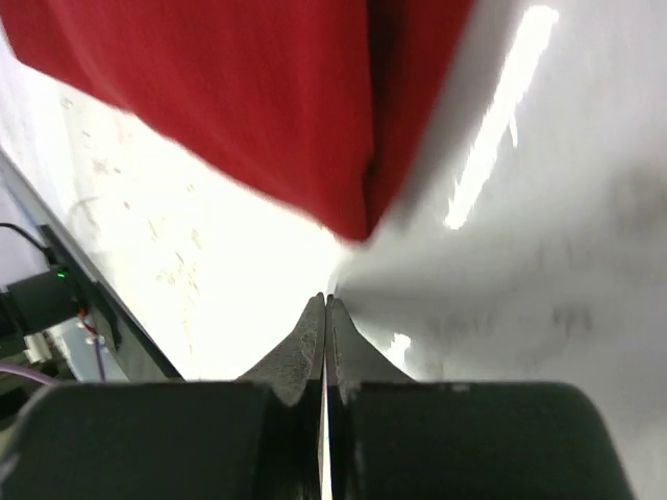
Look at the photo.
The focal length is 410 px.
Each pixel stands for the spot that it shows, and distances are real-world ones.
Distance (the point at (276, 246), the point at (96, 204)): 23.8 cm
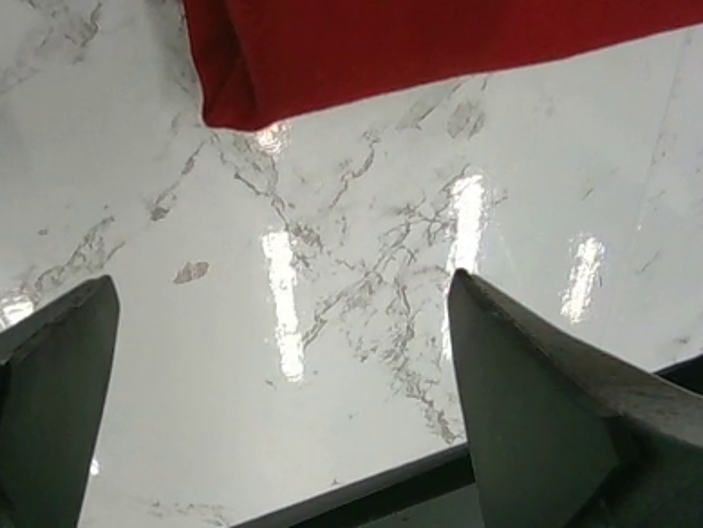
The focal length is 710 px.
Distance (the point at (322, 292), the point at (642, 487)): 16.5 cm
